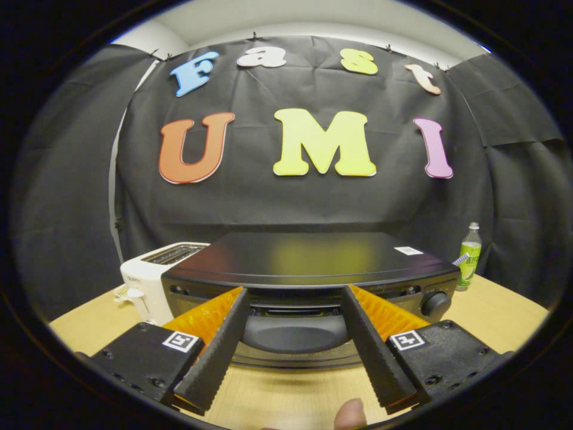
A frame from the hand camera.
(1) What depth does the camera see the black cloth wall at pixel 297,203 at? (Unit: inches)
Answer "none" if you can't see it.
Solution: 25.1 inches
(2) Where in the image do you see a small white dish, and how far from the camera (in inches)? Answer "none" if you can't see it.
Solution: none
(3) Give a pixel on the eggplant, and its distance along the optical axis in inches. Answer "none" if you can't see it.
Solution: none
